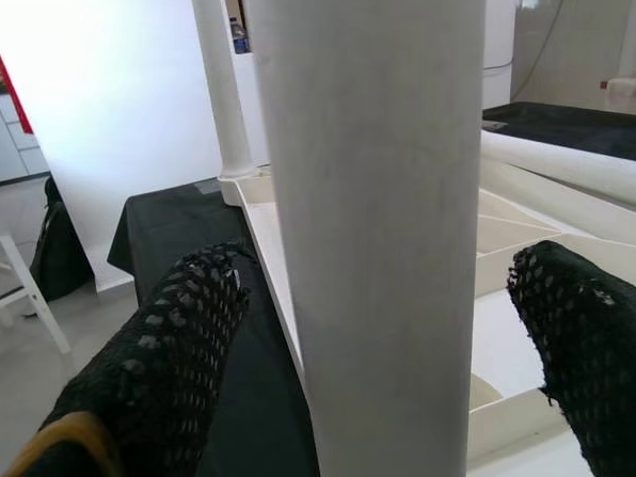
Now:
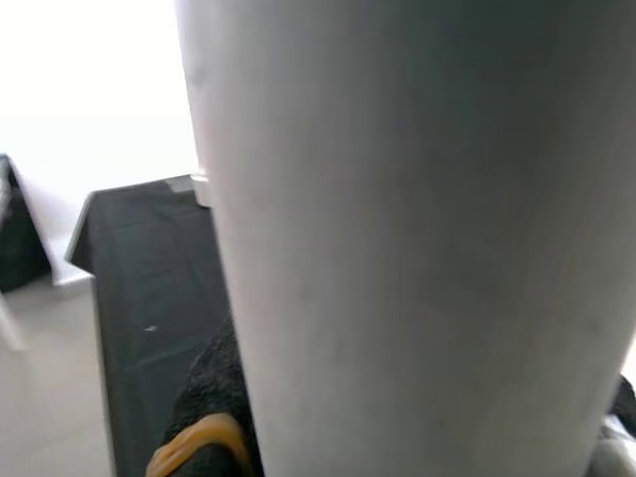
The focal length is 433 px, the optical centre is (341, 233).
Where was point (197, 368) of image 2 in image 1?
on the gripper
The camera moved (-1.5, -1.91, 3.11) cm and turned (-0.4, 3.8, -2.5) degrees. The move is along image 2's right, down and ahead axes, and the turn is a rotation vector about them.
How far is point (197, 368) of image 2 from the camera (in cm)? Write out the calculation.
In image 1: it moves with the camera, so can't triangulate
Depth ≈ 7.1 cm
